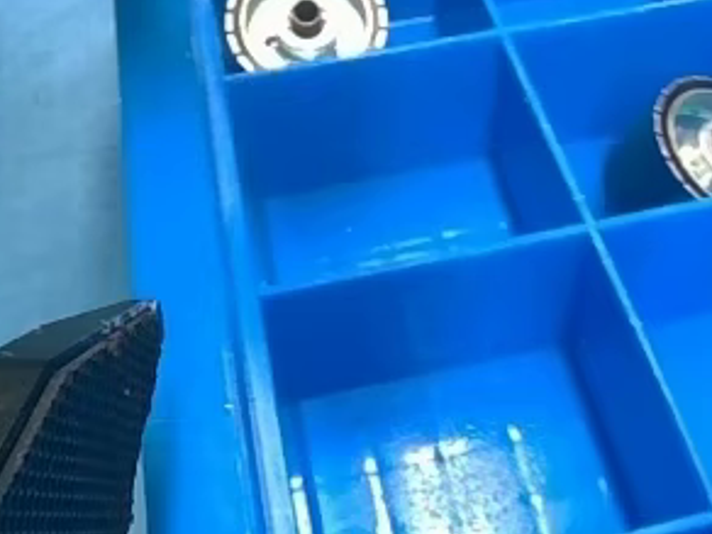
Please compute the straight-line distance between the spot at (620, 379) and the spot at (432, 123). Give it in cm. That's roughly 7.0 cm.
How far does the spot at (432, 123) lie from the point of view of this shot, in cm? About 20.6 cm.
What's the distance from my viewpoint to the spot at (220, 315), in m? Estimated at 0.134 m.
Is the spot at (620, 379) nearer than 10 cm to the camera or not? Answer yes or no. no
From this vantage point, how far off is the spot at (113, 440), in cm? Roughly 9.1 cm.
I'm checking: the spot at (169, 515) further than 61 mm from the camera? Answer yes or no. yes
